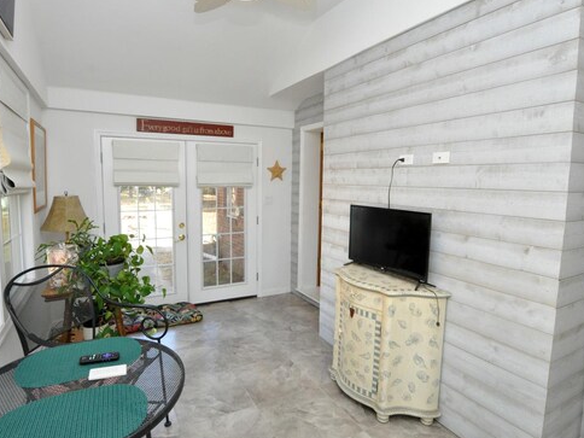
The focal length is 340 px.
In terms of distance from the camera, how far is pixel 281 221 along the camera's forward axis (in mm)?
4693

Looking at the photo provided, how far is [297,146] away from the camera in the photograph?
4558mm

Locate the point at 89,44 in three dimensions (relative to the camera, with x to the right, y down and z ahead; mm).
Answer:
(-1835, -1586, 2929)

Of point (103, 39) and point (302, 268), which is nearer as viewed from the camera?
point (103, 39)

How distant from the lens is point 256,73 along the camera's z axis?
12.3 ft

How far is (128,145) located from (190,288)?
186 centimetres

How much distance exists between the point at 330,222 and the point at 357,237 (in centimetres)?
55

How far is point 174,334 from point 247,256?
147cm

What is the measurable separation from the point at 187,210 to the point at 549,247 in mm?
3476

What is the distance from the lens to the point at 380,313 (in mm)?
2245

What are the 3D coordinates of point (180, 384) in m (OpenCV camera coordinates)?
(-0.45, 0.66, 1.34)

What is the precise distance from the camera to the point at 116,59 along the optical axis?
315 centimetres

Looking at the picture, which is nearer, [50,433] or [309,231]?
[50,433]

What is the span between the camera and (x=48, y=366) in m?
1.40

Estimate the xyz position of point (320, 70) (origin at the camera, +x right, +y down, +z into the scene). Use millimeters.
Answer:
(259, -1397, 3172)

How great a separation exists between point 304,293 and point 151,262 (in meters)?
1.96

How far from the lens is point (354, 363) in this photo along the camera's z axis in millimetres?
2403

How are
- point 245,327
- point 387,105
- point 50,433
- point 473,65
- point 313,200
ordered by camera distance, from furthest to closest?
point 313,200 → point 245,327 → point 387,105 → point 473,65 → point 50,433

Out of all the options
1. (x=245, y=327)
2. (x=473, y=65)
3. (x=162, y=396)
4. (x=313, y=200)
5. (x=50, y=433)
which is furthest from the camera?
(x=313, y=200)

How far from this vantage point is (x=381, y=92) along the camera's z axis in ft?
8.48

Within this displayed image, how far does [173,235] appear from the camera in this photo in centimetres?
406

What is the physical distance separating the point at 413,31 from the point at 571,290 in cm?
180

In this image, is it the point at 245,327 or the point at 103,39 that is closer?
the point at 103,39
